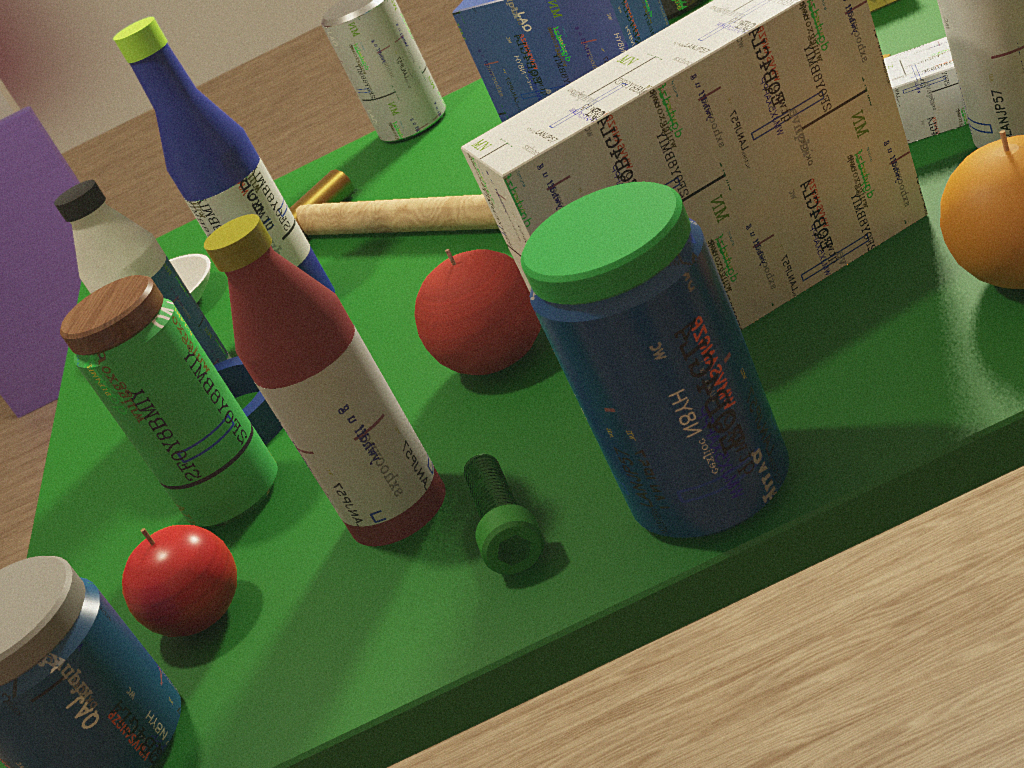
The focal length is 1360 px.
[request] From where this photo was taken, how far away is the can seen at column 384, row 67?
[reply] Roughly 116.3 centimetres.
[request] what is distance of the bottle seen at column 210, row 150 to the camera
[reply] Roughly 91.8 centimetres.
[request] I need to know if the jar seen at column 169, row 400 is closer than 100 centimetres to the camera.
[reply] Yes.
[request] The spot at column 588, row 251 is less than 30 centimetres from camera, true?
[reply] No.
[request] Tell me the distance from the viewpoint to the spot at column 530, row 528.
[reply] Roughly 64.9 centimetres.
